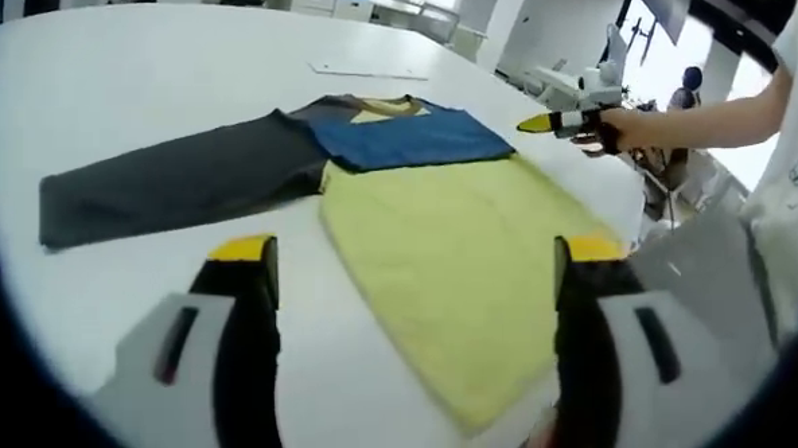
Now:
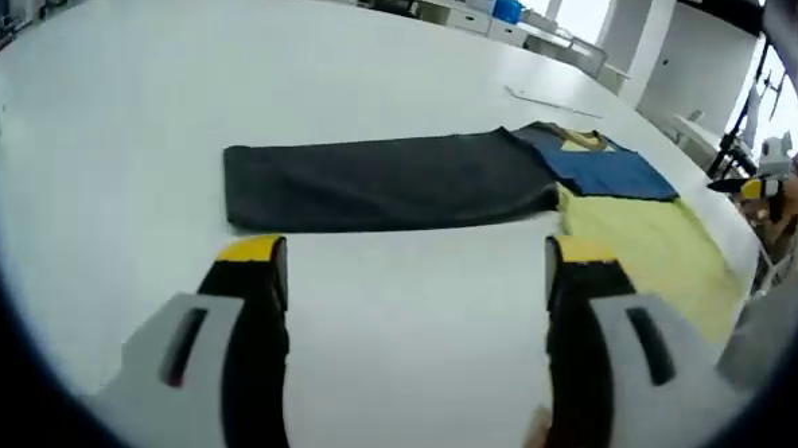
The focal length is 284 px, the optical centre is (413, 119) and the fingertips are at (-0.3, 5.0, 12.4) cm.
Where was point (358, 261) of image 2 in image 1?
[126, 264]
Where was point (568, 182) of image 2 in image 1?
[339, 159]
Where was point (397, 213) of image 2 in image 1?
[159, 215]
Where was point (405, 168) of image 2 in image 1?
[165, 171]
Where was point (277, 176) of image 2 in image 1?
[77, 195]
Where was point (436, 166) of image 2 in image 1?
[192, 164]
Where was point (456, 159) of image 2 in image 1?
[213, 154]
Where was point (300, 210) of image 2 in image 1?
[93, 223]
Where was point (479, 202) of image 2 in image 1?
[216, 198]
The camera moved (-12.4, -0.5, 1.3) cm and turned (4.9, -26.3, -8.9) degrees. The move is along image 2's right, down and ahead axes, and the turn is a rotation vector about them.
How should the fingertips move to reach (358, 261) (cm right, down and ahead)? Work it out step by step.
Match in image 1: (126, 264)
Lens distortion: too large to triangulate
Estimated depth ≈ 16.1 cm
Right of the camera ≈ -3.5 cm
Down from the camera ≈ 9.0 cm
From the fingertips = (right, down, depth) - fingertips = (-3.5, 9.0, 16.1) - (-0.3, 5.0, 12.4) = (-3.2, 4.0, 3.7) cm
Between the fingers? no
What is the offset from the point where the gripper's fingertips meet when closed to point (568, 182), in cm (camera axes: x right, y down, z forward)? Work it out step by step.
Match in image 1: (339, 159)
Lens distortion: too large to triangulate
Estimated depth ≈ 28.1 cm
Right of the camera ≈ 17.5 cm
Down from the camera ≈ 7.1 cm
From the fingertips = (right, down, depth) - fingertips = (17.5, 7.1, 28.1) - (-0.3, 5.0, 12.4) = (17.8, 2.1, 15.7) cm
Between the fingers? no
